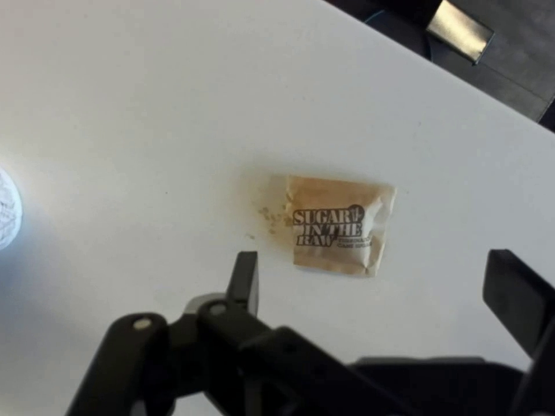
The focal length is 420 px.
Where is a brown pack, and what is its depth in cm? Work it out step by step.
Location: (339, 225)
Endpoints: (284, 222), (386, 231)
Size in pixels = sqrt((386 - 284)**2 + (231 - 222)**2) = 102 px
Real size ~ 5.3 cm
Depth = focal length * real size / size in pixels = 420 * 5.3 / 102 = 21.8 cm
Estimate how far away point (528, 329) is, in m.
0.13
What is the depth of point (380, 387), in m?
0.08
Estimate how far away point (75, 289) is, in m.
0.24
